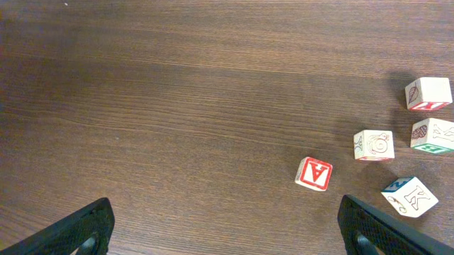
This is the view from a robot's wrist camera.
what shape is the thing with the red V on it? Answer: It's a cube.
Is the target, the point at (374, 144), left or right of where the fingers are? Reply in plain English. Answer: The lateral correction needed for the point at (374, 144) is to the right.
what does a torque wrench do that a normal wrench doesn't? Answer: It lets you tighten a fastener to a specific torque.
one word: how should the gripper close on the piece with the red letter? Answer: Gently
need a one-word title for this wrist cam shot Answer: Blocks
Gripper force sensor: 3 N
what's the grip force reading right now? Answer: 3 N
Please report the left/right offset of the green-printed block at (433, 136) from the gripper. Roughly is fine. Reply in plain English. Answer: To line the gripper up with the green-printed block at (433, 136), it needs to move 23 centimetres to the right.
